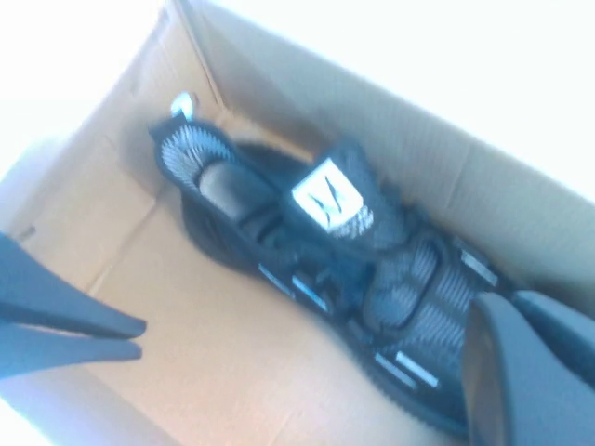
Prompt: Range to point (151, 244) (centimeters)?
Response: Around 40.8 cm

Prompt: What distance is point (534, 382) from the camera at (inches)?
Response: Around 3.2 in

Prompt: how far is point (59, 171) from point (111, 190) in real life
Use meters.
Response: Around 0.047 m

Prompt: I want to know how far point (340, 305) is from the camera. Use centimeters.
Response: Around 32.2 cm

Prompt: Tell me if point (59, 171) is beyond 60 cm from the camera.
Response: No

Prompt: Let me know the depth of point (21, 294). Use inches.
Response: Around 7.4 in

